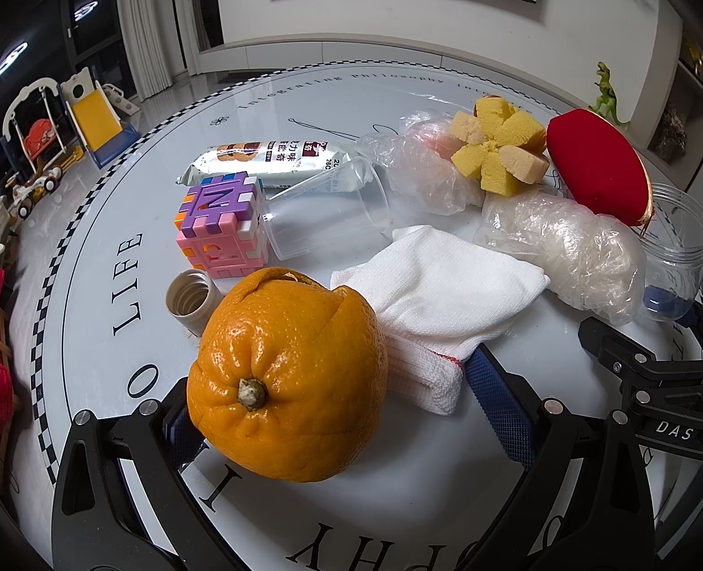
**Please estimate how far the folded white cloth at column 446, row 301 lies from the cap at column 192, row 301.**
4.6 in

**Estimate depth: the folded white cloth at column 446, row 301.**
4.3 in

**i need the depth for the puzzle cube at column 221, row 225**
4.3 in

